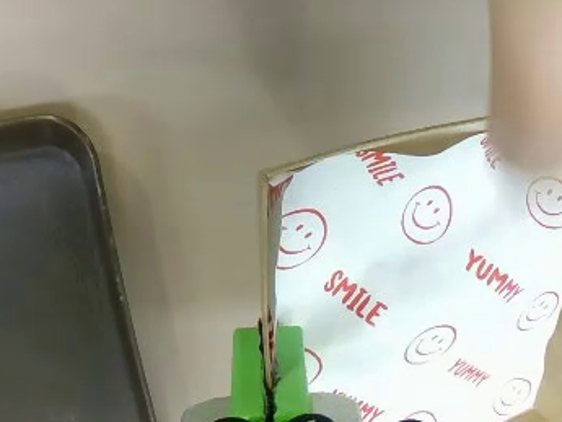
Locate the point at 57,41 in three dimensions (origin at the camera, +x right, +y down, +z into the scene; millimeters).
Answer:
(-129, -97, 314)

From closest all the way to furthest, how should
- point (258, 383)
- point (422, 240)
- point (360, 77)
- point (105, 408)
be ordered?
point (258, 383), point (422, 240), point (360, 77), point (105, 408)

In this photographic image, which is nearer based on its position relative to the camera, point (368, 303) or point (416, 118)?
point (368, 303)

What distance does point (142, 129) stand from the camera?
32.9cm

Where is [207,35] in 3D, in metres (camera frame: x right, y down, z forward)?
(-0.041, -0.098, 0.318)

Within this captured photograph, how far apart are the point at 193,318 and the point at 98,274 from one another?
64 millimetres

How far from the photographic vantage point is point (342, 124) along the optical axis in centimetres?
33.3

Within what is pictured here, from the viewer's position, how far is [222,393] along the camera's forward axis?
0.376 meters

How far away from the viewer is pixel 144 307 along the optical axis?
0.358 metres

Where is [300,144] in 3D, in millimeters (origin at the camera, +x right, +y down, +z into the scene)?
(11, -38, 335)

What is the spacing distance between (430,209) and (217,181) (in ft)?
0.673

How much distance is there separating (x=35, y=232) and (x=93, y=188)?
0.051 metres

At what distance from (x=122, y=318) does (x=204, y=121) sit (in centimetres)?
13.2

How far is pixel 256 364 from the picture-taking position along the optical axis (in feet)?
0.420

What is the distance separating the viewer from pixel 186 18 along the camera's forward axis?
31.5 centimetres

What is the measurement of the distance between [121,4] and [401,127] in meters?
0.176

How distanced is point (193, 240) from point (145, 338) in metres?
0.074

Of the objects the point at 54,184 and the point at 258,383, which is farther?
the point at 54,184

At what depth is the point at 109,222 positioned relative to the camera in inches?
13.48

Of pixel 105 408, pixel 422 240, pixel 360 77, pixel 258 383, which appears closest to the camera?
pixel 258 383

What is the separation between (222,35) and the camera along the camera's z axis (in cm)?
31.8

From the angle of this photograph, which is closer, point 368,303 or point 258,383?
point 258,383

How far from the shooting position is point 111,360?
362 millimetres
